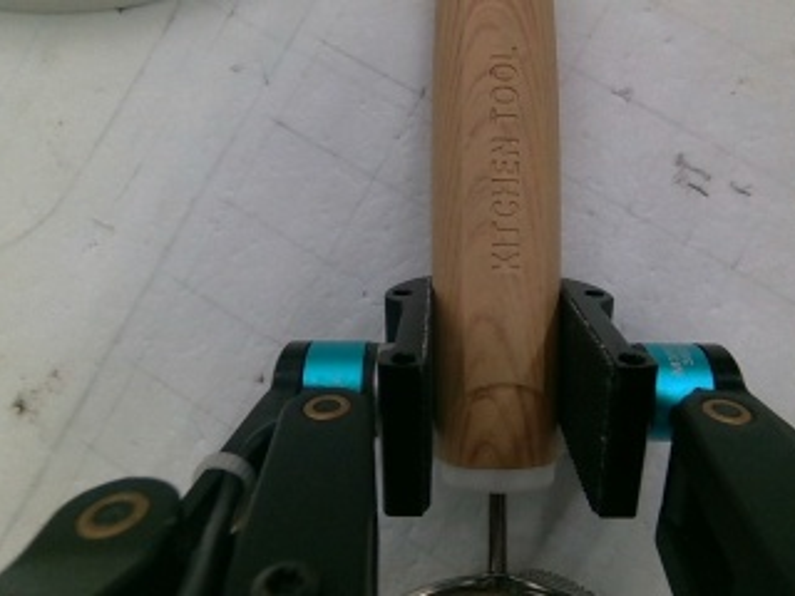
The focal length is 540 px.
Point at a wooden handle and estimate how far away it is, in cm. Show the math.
Position in the image: (495, 167)
Endpoints: (433, 234), (557, 234)
Span in the image = 557 − 433 = 124 px
Real span ≈ 1.9 cm
Depth = focal length × real span ÷ span in the image = 540 × 1.9 ÷ 124 = 8.3 cm
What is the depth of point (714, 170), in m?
0.106
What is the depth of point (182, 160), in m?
0.114
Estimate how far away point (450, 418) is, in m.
0.082
